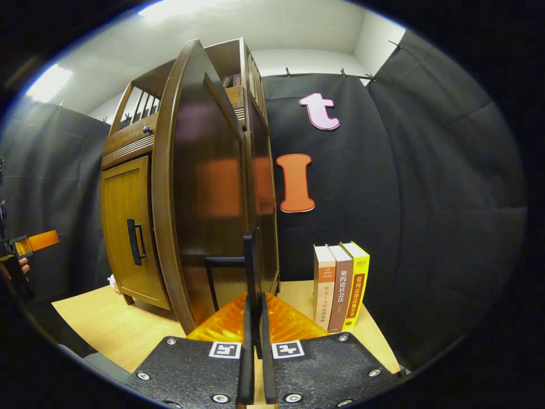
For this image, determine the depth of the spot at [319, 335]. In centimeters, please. Roughly 6.9 cm.
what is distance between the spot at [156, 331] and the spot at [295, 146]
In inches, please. Best guess: 42.3 in.
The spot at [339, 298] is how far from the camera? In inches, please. About 14.9 in.
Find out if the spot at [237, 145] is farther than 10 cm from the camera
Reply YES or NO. YES
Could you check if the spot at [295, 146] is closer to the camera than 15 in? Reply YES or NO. NO
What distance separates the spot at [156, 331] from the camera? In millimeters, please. I'd estimate 348 mm.
